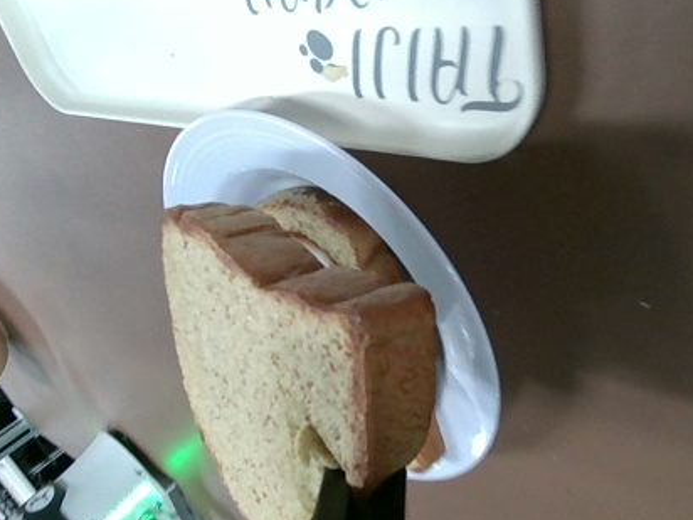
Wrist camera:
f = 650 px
<question>How far is pixel (645, 145) away from pixel (71, 5)? Give it in centimeters. Leave out the unit.</question>
<answer>33.4</answer>
<question>How far is pixel (266, 357) away from pixel (268, 160)? Give it in centimeters. Leave out the unit.</question>
<answer>15.2</answer>
<question>How far is pixel (177, 199) away from pixel (671, 327)? Give it in centimeters. Leave out the unit.</question>
<answer>25.5</answer>
